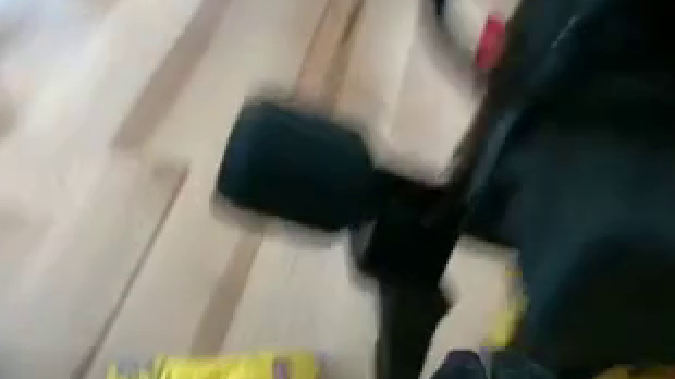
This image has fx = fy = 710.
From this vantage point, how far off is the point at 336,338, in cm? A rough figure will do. around 28 cm
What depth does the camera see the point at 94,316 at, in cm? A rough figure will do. around 28 cm
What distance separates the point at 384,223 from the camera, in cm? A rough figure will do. around 19 cm
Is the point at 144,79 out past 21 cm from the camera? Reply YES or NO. YES
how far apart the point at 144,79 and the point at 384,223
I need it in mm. around 241 mm
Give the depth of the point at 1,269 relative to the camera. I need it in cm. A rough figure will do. around 30 cm
